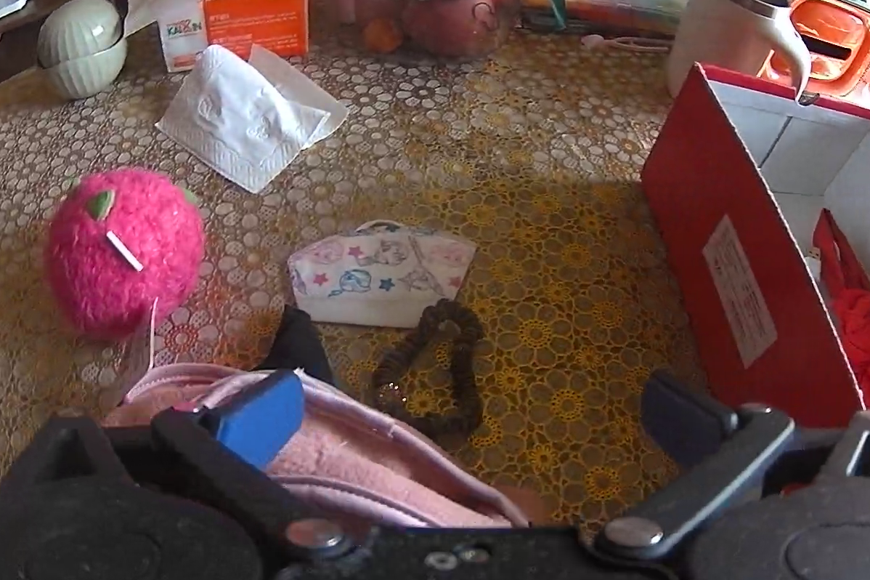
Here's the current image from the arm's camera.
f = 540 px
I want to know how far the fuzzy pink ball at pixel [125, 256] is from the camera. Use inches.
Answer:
8.5
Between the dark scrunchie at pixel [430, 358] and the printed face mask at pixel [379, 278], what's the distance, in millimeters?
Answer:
56
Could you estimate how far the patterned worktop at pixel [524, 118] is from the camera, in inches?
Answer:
16.7
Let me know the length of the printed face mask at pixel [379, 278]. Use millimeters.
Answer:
103
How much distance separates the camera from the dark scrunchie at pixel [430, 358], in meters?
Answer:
0.283
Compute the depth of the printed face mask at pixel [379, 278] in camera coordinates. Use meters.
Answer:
0.305
